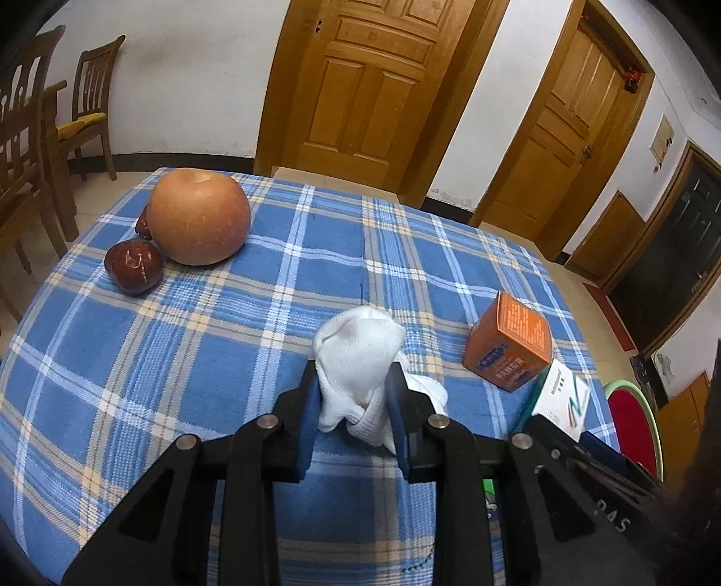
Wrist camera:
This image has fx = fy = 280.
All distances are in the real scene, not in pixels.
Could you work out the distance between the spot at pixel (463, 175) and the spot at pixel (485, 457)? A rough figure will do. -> 65 inches
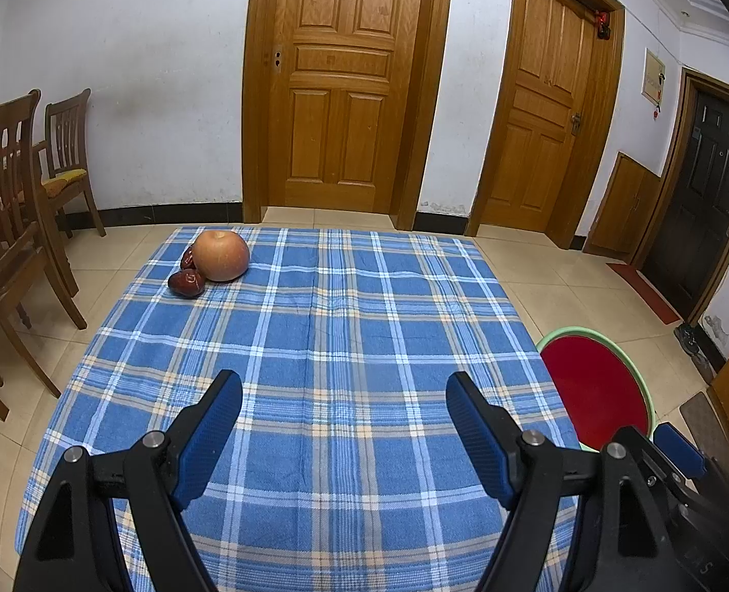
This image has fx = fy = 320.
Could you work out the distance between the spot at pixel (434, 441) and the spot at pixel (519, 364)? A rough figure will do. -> 6 inches
